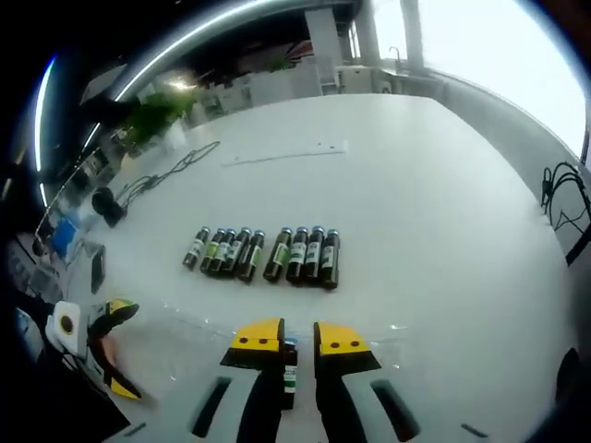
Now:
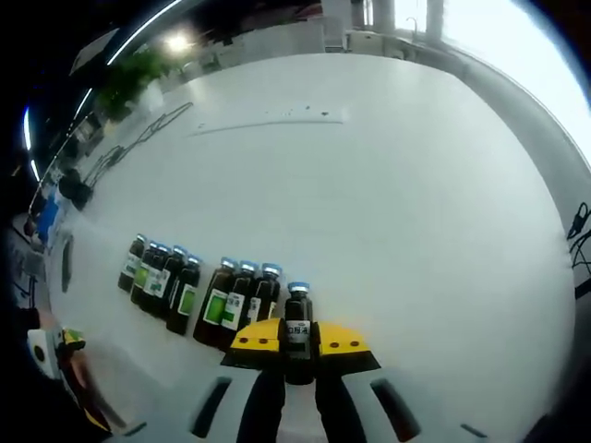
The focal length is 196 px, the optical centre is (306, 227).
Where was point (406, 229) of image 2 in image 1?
[391, 206]
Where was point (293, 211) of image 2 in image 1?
[321, 204]
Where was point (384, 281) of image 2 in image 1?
[381, 231]
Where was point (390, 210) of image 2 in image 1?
[379, 197]
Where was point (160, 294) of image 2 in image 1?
[233, 257]
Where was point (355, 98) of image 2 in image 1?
[352, 134]
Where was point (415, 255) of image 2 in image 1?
[398, 218]
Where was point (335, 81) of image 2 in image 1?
[335, 122]
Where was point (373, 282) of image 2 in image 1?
[375, 233]
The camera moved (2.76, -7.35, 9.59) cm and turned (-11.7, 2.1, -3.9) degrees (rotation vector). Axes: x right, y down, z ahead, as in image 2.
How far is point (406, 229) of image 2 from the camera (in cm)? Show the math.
Same point in image 1: (391, 206)
Lens distortion: too large to triangulate
Depth by eye ≈ 14.7 cm
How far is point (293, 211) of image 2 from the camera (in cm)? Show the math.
Same point in image 1: (321, 204)
Lens distortion: small
Without the rotation = (321, 204) rotated by (11.7, -2.1, 3.9) degrees = (317, 163)
Parallax in y = 163 - 211 = -48 px
Pixels from centre = 163 - 227 = -64 px
Depth = (focal length · move down - pixels from centre · move ahead) / parallax = (196 · (-7.35) - (-64) · 9.59) / (-48) = (-1440.6 - (-613.76)) / (-48) = -826.84 / (-48) = 17.2 cm
